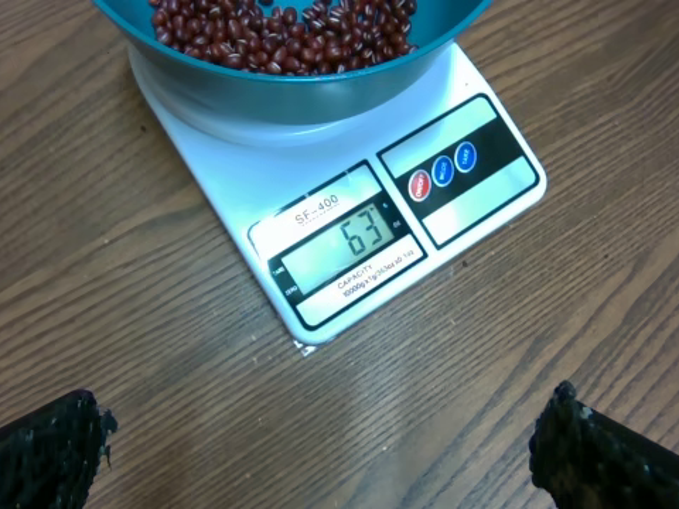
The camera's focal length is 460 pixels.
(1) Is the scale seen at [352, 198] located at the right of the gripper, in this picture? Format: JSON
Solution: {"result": true}
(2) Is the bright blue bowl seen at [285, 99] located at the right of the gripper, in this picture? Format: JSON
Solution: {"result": false}
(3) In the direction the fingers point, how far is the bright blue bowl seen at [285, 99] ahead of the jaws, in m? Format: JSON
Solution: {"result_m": 0.092}
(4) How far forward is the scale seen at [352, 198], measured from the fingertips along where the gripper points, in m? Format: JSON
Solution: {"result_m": 0.139}
